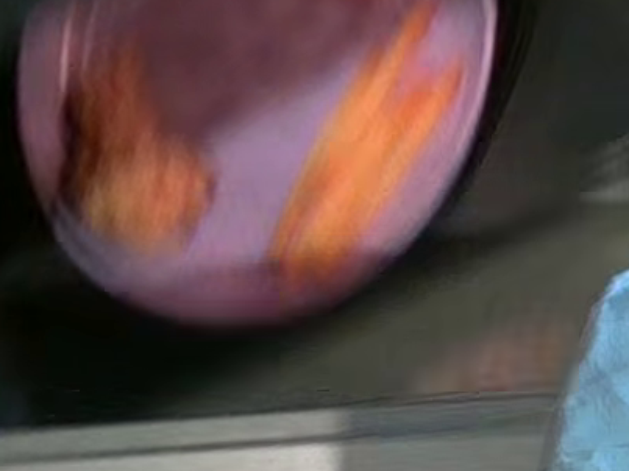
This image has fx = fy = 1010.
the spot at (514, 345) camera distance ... 0.393 m
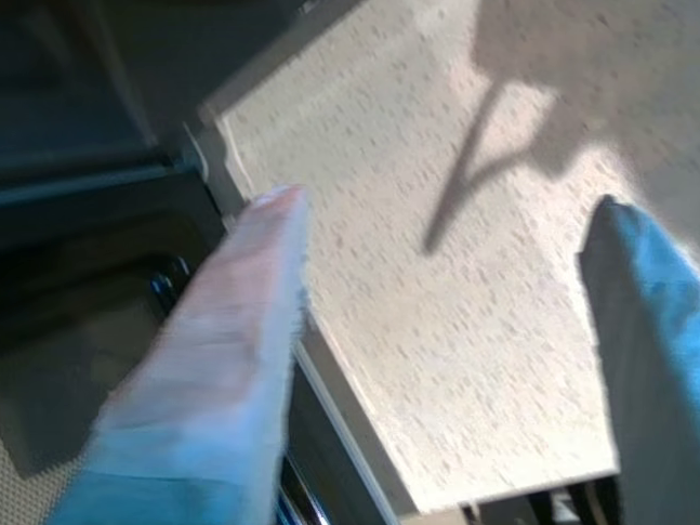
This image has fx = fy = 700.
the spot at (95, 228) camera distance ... 0.316 m
